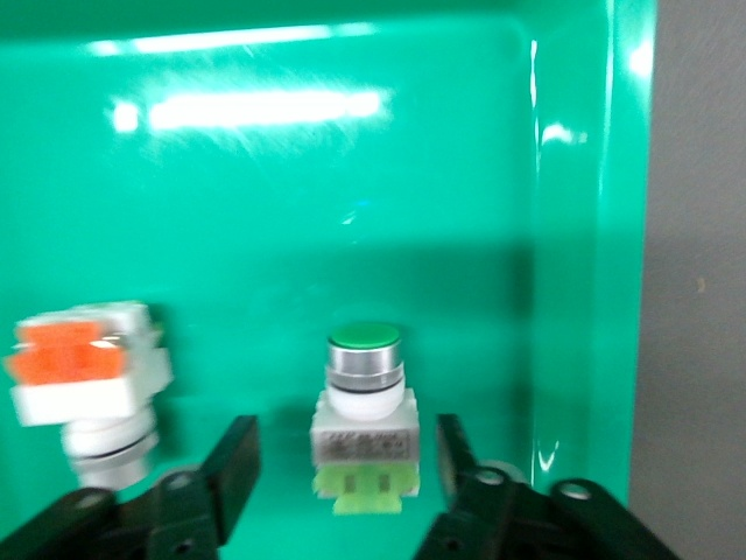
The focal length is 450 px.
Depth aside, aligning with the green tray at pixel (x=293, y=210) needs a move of 2.0 centimetres to the left and 8.9 centimetres up.
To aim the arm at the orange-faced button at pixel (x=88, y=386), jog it 8.6 centimetres to the left and 2.9 centimetres up.
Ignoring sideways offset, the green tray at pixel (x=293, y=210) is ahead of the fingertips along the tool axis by 0.8 centimetres.
